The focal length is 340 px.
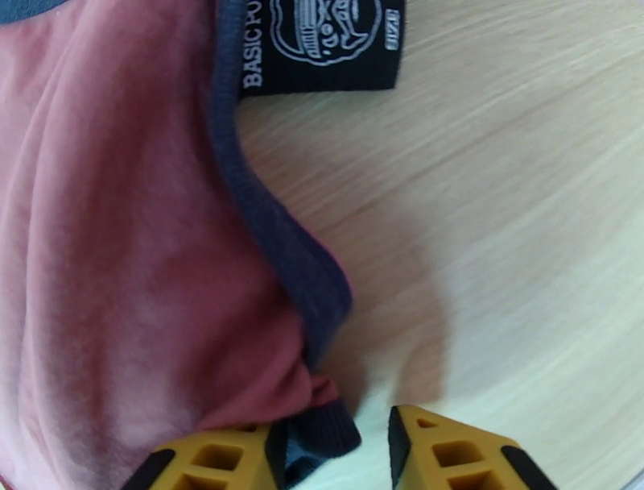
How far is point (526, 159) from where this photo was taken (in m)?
0.08

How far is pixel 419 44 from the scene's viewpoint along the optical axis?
2.80 inches

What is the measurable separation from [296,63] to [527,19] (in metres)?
0.07

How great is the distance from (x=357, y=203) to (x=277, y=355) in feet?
0.14

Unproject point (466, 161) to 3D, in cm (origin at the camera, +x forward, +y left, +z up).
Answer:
(7.8, -3.4, 2.3)

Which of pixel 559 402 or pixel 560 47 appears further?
pixel 559 402

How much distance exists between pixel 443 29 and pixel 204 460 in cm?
12.2

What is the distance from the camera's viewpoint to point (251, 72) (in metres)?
0.07

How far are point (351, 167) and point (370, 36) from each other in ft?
0.11

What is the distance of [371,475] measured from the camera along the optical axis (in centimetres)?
10.5

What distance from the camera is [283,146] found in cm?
7.9

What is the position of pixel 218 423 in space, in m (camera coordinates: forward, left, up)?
(0.072, 0.028, -0.041)

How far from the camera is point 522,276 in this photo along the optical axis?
8.5 centimetres

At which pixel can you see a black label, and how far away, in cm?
(322, 40), 6.7 cm

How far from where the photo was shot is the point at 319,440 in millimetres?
84

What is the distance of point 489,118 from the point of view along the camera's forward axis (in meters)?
0.07

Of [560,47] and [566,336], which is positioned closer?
[560,47]
